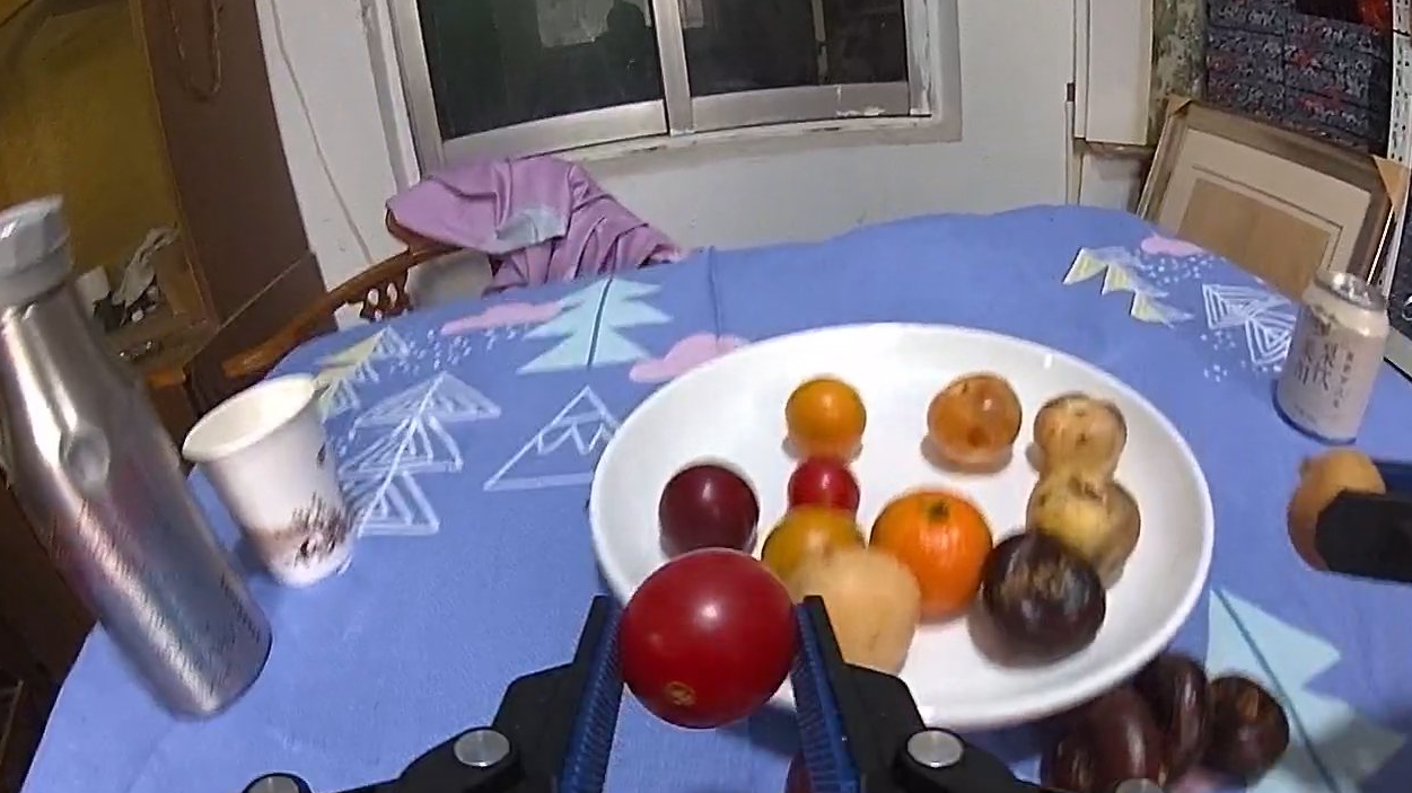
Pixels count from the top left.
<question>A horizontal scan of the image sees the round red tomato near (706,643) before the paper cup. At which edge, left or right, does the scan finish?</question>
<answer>Left</answer>
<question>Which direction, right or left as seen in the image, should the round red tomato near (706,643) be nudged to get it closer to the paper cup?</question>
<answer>Left</answer>
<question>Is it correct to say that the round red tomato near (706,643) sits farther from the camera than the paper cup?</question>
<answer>No</answer>
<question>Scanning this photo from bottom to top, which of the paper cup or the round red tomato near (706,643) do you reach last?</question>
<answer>The paper cup</answer>
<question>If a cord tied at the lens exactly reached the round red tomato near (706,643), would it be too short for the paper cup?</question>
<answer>Yes</answer>
